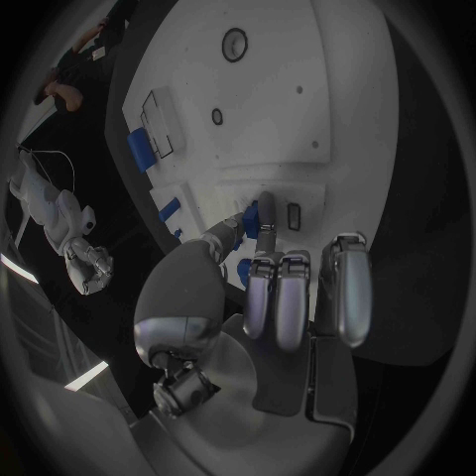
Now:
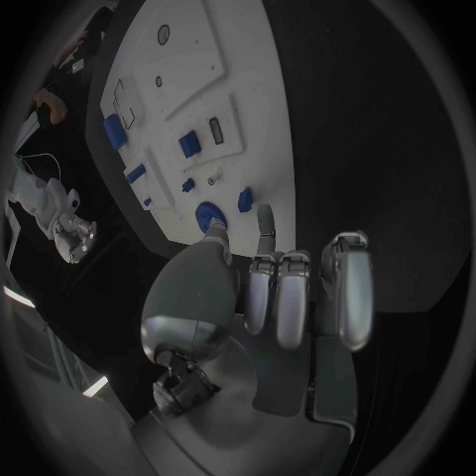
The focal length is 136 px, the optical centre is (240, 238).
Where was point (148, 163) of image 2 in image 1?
[184, 199]
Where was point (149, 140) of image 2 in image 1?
[188, 175]
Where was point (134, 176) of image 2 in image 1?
[167, 212]
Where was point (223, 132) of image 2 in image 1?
[302, 222]
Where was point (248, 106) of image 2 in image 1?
[338, 207]
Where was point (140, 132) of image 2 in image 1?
[176, 161]
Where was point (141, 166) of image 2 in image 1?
[175, 200]
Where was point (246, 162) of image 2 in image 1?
[314, 251]
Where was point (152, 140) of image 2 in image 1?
[193, 177]
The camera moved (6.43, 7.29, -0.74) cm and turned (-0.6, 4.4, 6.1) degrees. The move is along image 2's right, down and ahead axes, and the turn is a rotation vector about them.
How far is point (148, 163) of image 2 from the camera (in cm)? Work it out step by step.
Same point in image 1: (184, 199)
Lens distortion: too large to triangulate
Depth by eye ~ 20.3 cm
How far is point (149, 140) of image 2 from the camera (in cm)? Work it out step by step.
Same point in image 1: (188, 175)
Lens distortion: too large to triangulate
Depth by eye ~ 18.4 cm
